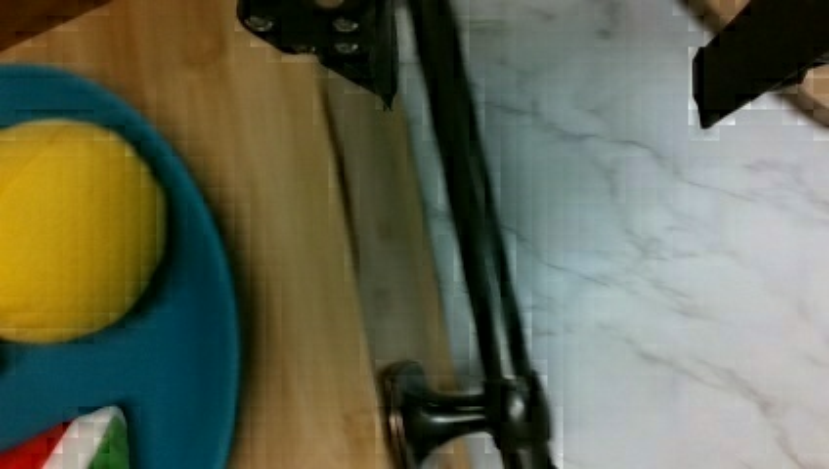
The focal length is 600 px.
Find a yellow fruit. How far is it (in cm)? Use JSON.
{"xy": [81, 196], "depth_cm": 19.9}
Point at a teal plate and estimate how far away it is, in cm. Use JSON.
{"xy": [153, 366], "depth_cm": 25.1}
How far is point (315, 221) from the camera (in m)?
0.239
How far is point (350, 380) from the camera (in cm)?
23.2
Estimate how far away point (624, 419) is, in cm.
32.8
